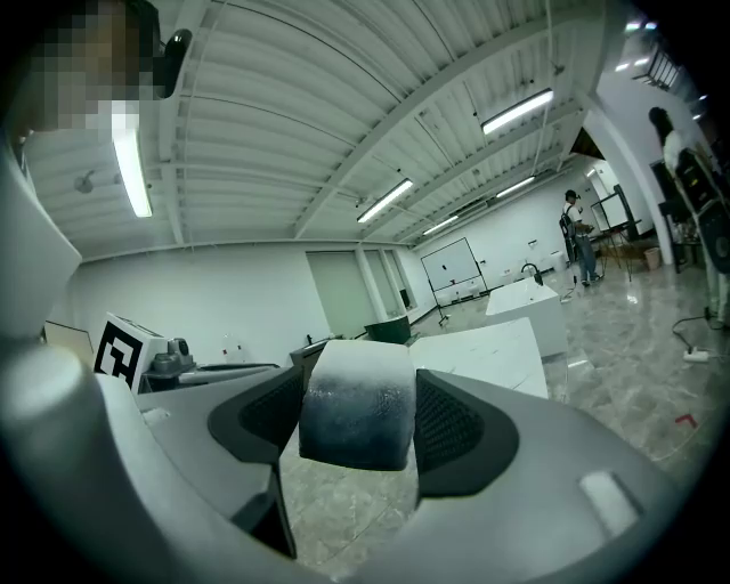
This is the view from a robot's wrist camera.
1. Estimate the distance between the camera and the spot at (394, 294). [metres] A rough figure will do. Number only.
5.0
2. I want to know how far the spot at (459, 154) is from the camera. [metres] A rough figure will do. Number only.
2.3
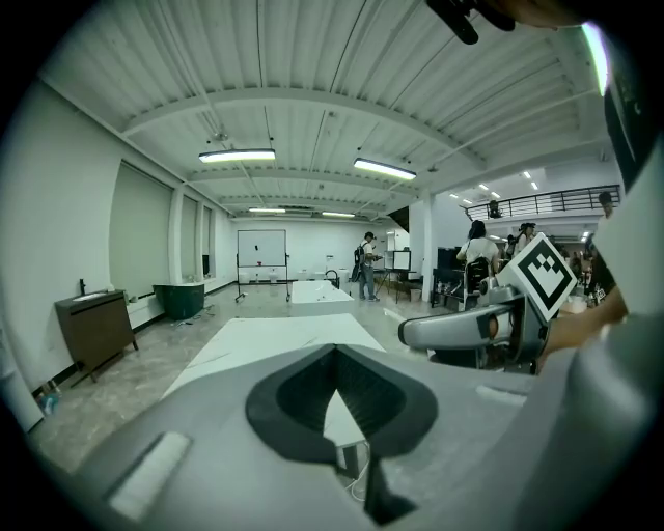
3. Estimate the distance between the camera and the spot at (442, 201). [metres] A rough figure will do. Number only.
3.8
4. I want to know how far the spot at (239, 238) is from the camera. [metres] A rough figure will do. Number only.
3.5
